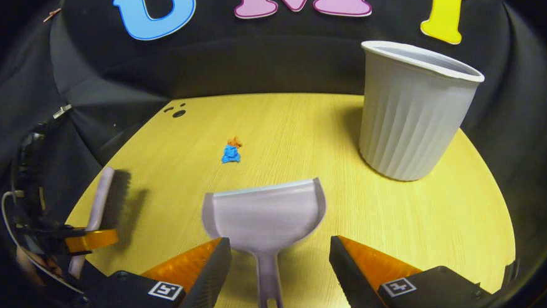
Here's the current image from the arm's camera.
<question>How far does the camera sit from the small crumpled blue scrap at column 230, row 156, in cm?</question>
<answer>42.4 cm.</answer>
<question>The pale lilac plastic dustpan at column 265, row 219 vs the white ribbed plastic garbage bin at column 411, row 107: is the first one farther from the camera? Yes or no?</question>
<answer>Yes.</answer>
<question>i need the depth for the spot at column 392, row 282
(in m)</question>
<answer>0.062 m.</answer>
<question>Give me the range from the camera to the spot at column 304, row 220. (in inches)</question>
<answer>11.7 in.</answer>
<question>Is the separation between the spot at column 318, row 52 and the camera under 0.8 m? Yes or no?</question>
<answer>Yes.</answer>
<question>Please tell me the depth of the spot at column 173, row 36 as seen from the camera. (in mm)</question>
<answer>489 mm.</answer>
